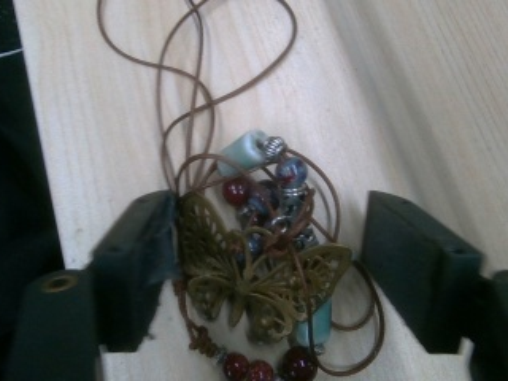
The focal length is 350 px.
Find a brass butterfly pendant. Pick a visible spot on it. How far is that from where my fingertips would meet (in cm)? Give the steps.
Where the fingertips would meet: at (262, 216), depth ≈ 11.2 cm
Brass butterfly pendant: at (256, 281), depth ≈ 9.5 cm
Forward = object depth - fingertip depth = 9.5 - 11.2 = -1.7 cm
Right of the fingertips ≈ -0.3 cm
Down from the fingertips ≈ 1.7 cm
Total distance = sqrt(forward^2 + right^2 + down^2) = sqrt((-1.7)^2 + (-0.3)^2 + 1.7^2) = 2.4 cm
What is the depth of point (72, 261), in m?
0.106
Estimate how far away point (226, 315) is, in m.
0.102
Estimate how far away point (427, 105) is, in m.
0.115
